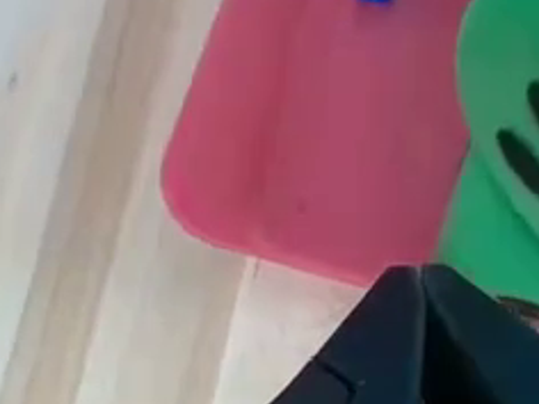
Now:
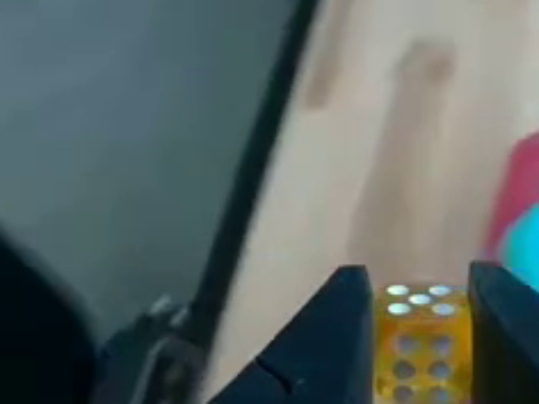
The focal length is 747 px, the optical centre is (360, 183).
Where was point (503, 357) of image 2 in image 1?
on the gripper
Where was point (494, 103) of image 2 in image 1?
out of view
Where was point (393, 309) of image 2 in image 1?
moved
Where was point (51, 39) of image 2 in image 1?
out of view
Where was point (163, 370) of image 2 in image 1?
out of view
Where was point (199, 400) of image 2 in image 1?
out of view
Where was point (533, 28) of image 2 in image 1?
out of view
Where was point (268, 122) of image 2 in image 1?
out of view
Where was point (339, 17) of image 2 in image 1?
out of view
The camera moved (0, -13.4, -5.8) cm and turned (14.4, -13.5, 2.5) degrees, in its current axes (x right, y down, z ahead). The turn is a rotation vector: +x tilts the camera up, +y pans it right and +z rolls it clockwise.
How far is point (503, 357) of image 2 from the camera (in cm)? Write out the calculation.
Same point in image 1: it moves with the camera, so can't triangulate
Estimated depth ≈ 8.2 cm
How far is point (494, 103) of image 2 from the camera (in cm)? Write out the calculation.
Same point in image 1: out of view, so can't triangulate
Estimated depth ≈ 42.7 cm
